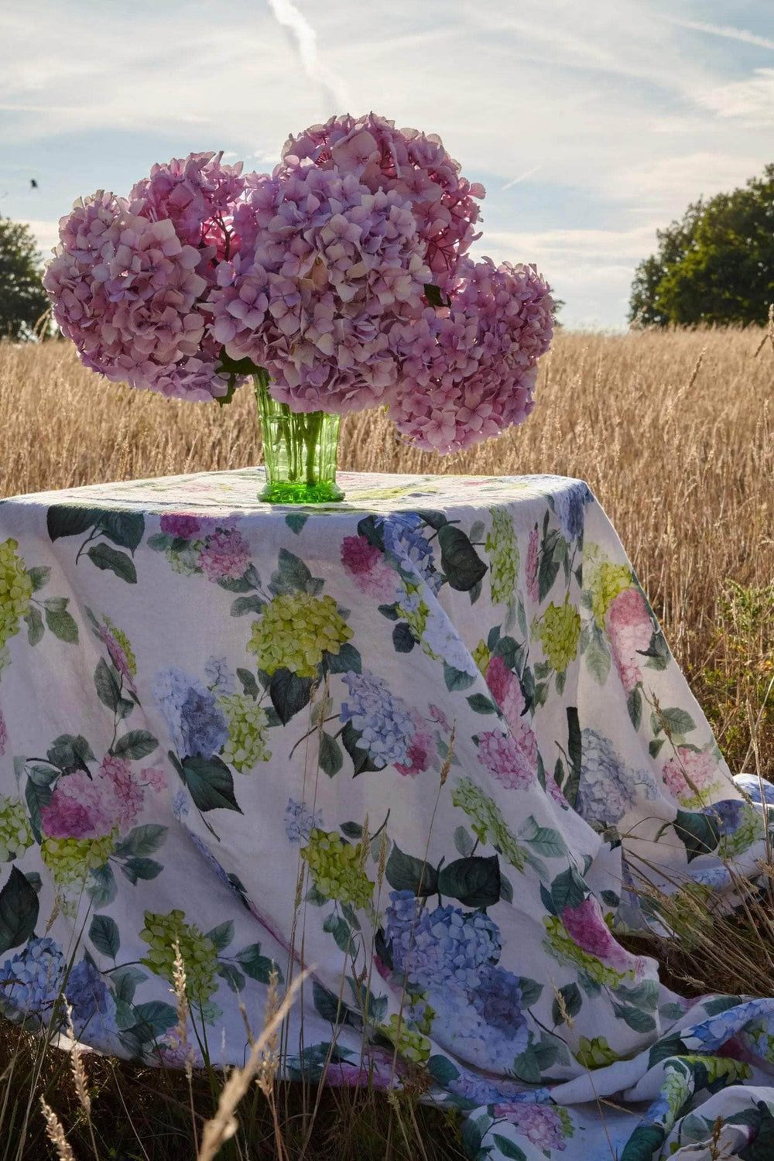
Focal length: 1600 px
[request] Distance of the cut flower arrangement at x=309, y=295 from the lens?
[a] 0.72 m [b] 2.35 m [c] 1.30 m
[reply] c
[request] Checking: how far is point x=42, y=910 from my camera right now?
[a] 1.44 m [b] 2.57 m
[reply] a
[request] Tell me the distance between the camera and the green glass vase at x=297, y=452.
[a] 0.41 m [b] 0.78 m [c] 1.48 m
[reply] c
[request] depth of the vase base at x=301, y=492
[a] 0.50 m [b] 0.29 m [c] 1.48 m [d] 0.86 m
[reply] c
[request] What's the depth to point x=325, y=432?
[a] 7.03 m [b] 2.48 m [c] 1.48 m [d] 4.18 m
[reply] c
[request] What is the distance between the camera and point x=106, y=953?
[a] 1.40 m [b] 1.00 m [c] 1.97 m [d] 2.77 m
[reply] a
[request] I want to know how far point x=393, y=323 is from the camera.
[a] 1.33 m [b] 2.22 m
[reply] a
